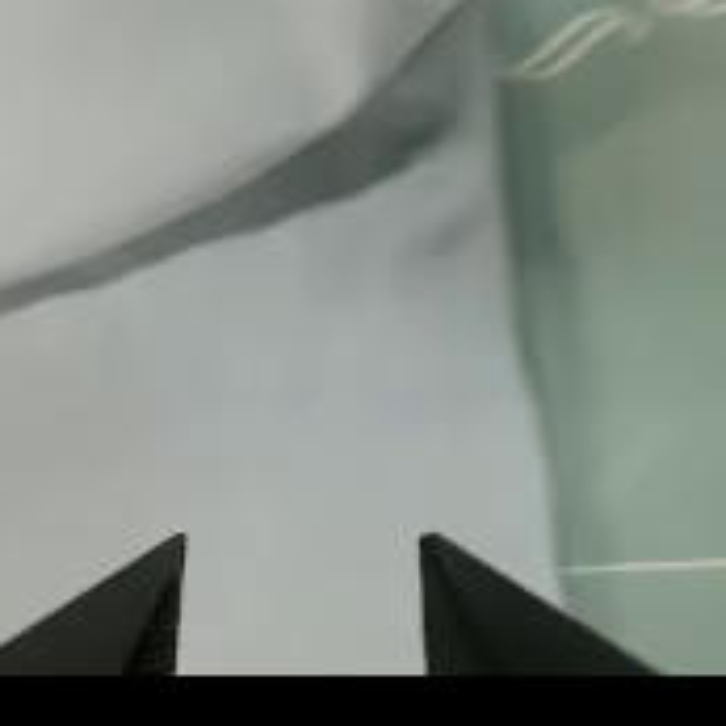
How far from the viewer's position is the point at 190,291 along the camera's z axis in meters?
0.28

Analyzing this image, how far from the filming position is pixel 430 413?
0.25m

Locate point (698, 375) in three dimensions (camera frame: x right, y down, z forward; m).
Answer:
(0.073, 0.003, 0.214)

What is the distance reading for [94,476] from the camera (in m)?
0.33

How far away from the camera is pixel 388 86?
0.23 m

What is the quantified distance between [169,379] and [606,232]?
14.5 centimetres

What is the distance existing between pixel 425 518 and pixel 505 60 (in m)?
0.12

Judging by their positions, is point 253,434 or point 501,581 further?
point 253,434

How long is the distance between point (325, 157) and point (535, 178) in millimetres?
56

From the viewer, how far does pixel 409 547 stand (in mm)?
269

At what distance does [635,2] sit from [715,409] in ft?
0.28

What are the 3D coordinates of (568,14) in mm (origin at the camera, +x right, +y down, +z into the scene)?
(43, -73, 206)

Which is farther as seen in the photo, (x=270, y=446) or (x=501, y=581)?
(x=270, y=446)

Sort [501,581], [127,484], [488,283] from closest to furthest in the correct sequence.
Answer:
1. [501,581]
2. [488,283]
3. [127,484]

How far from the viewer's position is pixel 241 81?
10.00 inches

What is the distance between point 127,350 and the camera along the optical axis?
0.999 feet

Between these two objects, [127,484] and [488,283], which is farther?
[127,484]

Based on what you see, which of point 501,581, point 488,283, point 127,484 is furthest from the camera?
point 127,484

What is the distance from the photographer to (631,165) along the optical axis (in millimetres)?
209

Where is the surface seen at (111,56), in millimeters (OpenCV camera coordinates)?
(-73, -89, 275)

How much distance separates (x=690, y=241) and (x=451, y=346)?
0.06 m

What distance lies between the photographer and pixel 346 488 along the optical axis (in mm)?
274
